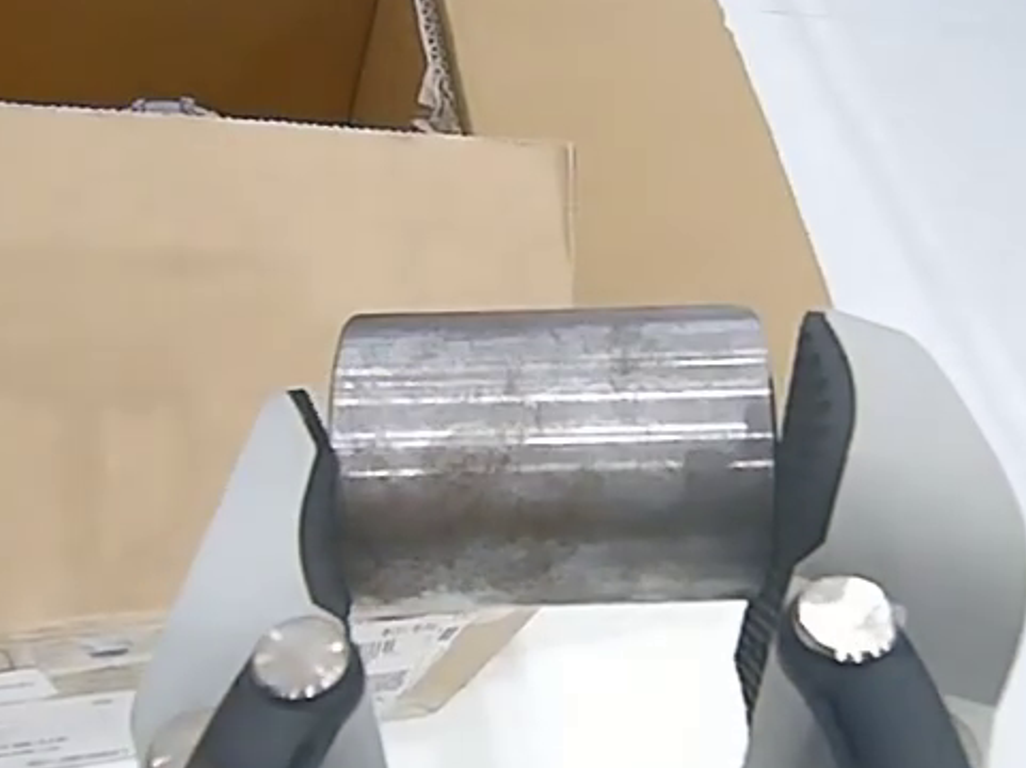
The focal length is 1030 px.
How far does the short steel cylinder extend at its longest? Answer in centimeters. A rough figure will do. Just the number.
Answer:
5
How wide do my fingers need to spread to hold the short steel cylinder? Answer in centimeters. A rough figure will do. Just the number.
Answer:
3
